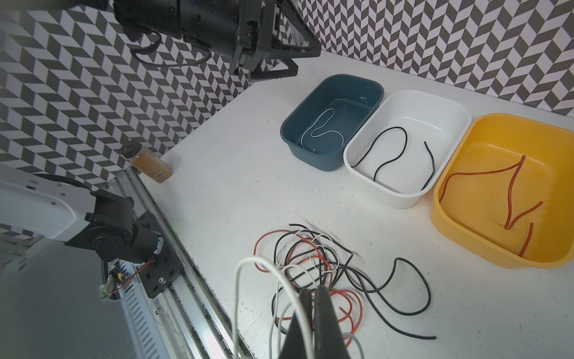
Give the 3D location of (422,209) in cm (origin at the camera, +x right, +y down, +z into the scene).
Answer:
(22.0, 4.0, 37.7)

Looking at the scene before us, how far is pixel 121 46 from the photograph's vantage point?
48.6 centimetres

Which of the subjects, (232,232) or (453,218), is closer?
(453,218)

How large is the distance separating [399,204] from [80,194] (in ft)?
1.628

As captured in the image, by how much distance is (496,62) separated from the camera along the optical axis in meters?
0.442

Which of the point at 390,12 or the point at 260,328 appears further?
the point at 390,12

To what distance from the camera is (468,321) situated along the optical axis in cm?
27.4

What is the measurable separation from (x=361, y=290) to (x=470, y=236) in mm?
174

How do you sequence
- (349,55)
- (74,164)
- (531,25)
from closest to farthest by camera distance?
(531,25), (74,164), (349,55)

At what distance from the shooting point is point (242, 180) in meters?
0.508

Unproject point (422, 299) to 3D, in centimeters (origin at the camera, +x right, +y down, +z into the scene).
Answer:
(17.6, 15.9, 30.2)

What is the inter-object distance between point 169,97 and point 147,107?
0.066 meters

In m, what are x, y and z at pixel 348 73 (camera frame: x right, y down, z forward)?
(0.144, -0.349, 0.659)

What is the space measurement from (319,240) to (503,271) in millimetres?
282

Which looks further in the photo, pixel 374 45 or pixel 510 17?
pixel 374 45

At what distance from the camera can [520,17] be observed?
38.0cm

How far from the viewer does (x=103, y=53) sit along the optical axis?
0.472 metres

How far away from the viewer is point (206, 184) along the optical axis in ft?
1.721

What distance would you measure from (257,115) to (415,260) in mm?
557

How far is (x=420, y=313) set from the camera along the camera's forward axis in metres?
0.292

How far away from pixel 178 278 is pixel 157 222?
0.476 ft

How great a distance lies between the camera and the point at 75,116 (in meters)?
0.483

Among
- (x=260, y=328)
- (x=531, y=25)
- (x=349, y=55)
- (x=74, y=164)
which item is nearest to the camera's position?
(x=260, y=328)
